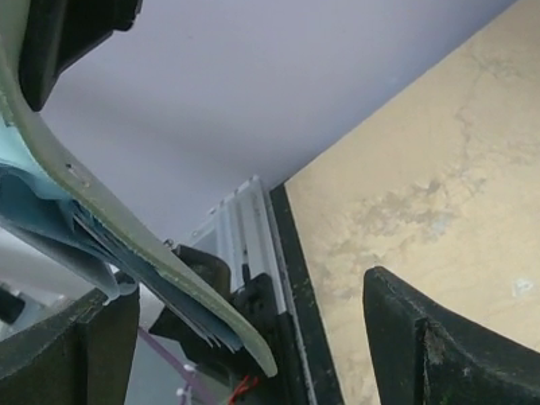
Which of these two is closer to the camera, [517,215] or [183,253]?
[517,215]

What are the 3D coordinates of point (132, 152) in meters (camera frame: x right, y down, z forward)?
(-0.192, -0.069, 0.734)

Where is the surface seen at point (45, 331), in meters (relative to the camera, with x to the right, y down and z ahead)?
(-0.042, 0.024, 0.096)

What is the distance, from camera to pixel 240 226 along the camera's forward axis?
0.752 meters

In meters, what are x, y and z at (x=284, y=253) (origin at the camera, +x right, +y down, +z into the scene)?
(0.018, 0.064, 0.655)

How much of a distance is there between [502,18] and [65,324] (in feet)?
2.188

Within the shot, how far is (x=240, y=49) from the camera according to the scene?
66.4 centimetres

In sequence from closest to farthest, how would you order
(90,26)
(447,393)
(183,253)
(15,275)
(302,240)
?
1. (447,393)
2. (90,26)
3. (15,275)
4. (183,253)
5. (302,240)

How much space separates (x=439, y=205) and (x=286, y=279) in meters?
0.197

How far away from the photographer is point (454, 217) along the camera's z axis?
51.0 cm

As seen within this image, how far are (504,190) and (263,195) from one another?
35.4 cm

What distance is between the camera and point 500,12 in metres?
0.673

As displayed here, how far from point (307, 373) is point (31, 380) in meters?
0.471

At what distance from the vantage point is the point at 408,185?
0.578m

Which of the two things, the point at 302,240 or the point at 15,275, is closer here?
the point at 15,275

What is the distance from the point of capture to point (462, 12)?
669 millimetres

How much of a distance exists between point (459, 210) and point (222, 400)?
0.313 metres

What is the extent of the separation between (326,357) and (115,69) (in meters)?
0.428

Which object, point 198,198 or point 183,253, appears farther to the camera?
point 198,198

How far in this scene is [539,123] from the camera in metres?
0.509

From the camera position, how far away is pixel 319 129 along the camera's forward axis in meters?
0.746

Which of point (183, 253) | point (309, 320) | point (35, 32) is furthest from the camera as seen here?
point (309, 320)

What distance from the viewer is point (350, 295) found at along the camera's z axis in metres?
0.542
